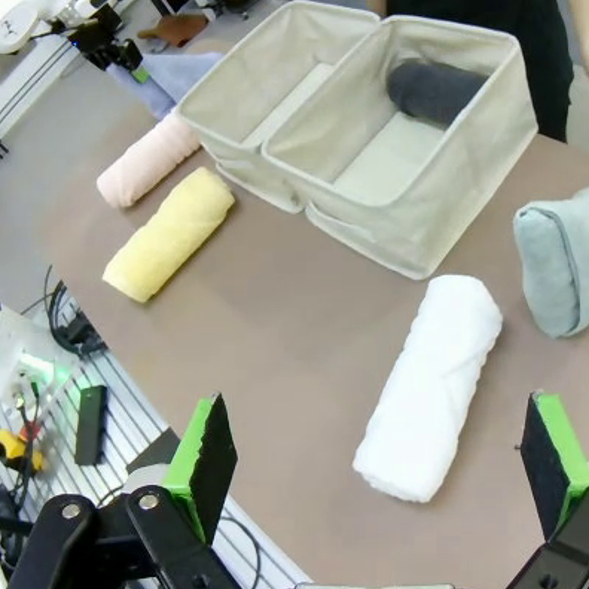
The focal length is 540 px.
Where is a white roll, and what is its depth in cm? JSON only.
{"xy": [403, 458], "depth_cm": 46.0}
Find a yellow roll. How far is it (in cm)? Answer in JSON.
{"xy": [189, 216], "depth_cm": 74.7}
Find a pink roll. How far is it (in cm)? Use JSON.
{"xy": [159, 152], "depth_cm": 87.2}
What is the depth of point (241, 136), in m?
0.875
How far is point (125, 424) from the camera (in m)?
0.857
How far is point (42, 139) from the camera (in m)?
3.170
